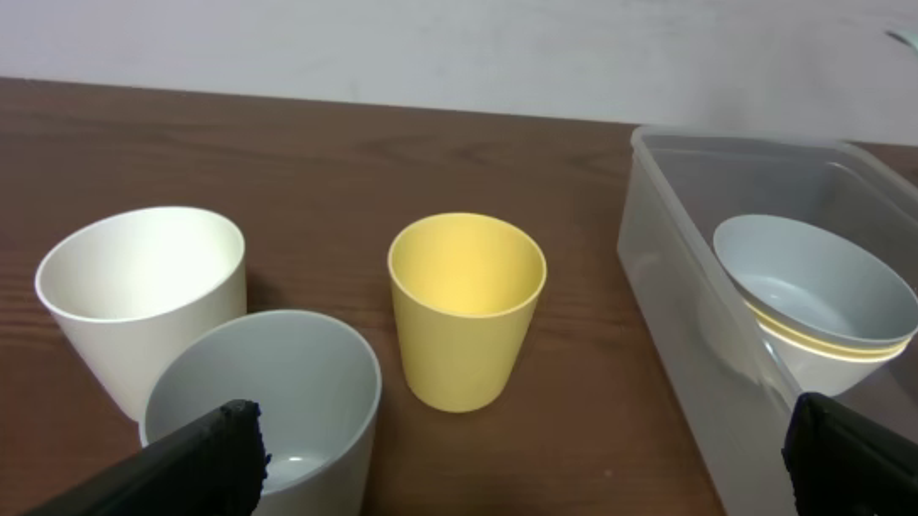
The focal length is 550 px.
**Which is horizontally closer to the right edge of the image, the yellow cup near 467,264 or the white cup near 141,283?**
the yellow cup

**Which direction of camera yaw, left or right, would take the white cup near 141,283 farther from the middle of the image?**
right

